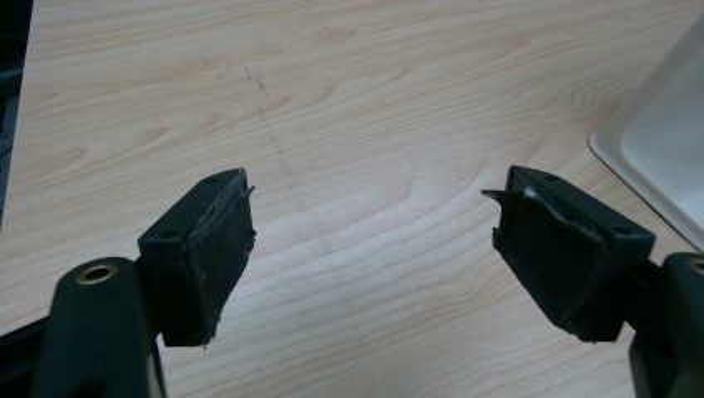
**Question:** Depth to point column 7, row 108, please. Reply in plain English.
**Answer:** The estimated depth of point column 7, row 108 from the camera is 10.1 in.

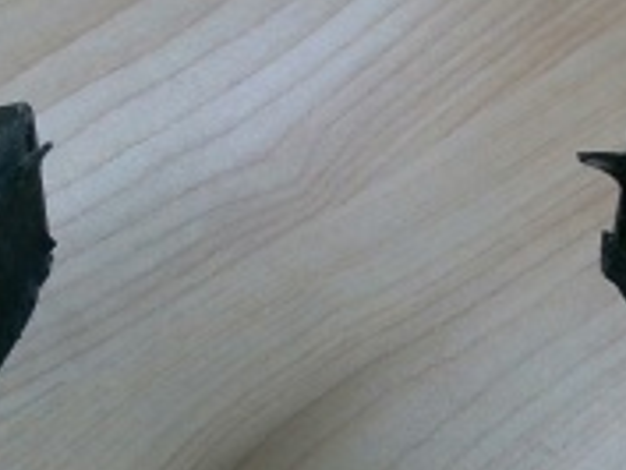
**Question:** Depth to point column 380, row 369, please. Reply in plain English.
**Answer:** The estimated depth of point column 380, row 369 from the camera is 6.3 in.

